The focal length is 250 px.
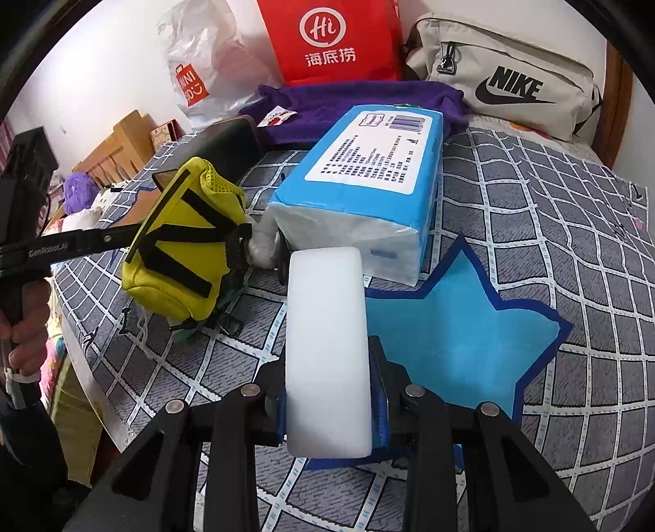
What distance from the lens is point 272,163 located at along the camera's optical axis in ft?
0.892

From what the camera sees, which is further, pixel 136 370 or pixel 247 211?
pixel 247 211

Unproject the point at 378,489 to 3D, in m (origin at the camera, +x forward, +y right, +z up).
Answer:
(0.088, 0.022, -0.101)

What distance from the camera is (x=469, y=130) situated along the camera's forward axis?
25.4 cm

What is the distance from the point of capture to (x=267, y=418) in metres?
0.067

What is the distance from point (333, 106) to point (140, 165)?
90.3cm

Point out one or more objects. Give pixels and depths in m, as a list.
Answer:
- white sponge block [326,327]: 0.094 m
- blue tissue pack [369,184]: 0.127 m

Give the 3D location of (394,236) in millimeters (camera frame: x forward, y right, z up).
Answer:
(120, 30, 21)

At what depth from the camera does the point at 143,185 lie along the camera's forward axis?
1.150ft

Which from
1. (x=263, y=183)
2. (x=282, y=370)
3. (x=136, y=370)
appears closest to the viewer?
(x=282, y=370)

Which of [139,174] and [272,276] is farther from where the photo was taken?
[139,174]

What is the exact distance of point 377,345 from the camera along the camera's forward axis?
0.344 feet

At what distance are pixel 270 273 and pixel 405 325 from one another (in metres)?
0.099

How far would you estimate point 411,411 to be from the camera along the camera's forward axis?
68mm

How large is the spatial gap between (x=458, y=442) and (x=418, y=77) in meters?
0.500

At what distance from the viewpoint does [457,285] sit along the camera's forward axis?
145mm

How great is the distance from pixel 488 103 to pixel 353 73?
237 millimetres

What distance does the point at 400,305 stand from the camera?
145mm
